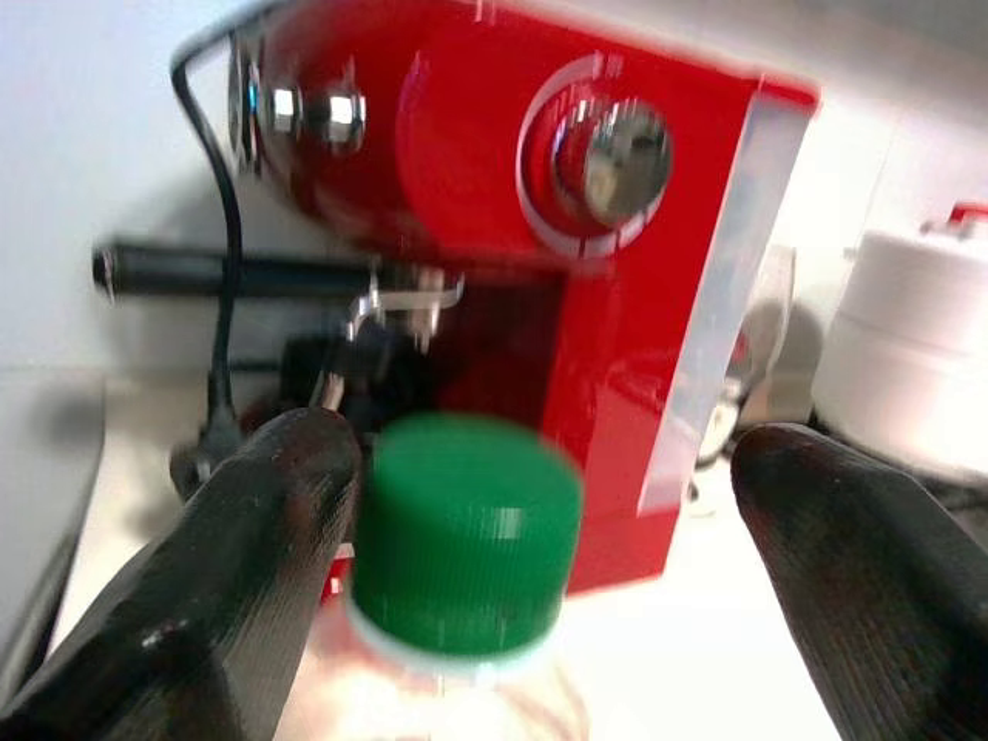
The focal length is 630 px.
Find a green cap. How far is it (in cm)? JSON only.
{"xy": [462, 528], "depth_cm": 7.9}
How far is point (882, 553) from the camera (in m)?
0.07
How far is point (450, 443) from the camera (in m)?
0.10
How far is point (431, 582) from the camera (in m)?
0.08
